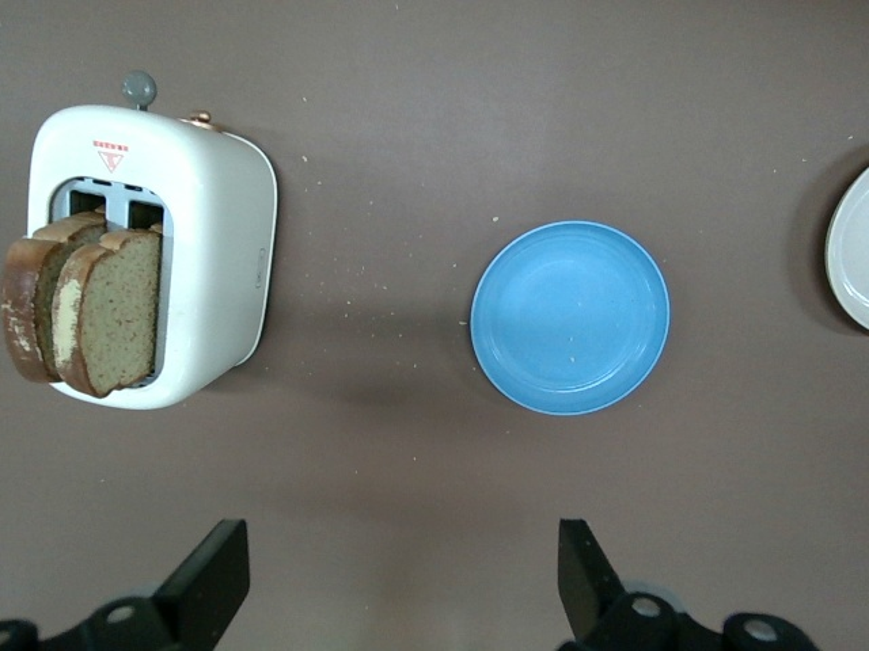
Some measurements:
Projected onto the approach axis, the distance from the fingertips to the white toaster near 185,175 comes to 21cm.
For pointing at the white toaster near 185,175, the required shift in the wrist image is up.
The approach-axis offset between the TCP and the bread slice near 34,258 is 16cm.
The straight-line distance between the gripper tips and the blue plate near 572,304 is 41cm.
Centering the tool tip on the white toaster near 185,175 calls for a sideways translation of 17cm left.
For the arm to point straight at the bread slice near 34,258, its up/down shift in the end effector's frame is 9cm up.
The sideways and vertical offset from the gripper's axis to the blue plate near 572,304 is 15cm right and 6cm up.
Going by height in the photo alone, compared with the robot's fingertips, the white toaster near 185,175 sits higher.
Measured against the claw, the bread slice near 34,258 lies left.
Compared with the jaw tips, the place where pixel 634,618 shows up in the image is lower.
